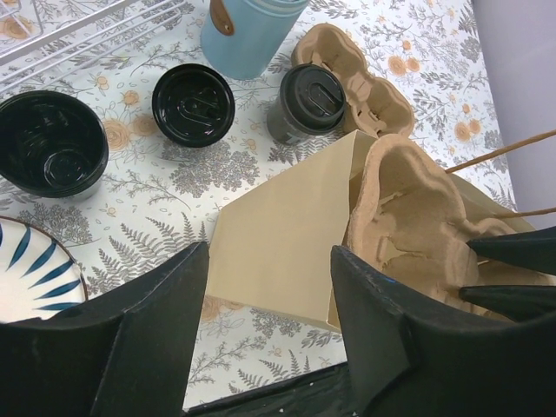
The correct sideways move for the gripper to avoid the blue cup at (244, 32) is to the right.
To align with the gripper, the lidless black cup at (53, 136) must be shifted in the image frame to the right.
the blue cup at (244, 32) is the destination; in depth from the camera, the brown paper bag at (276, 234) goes farther
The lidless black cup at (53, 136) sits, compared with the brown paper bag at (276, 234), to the left in the photo.
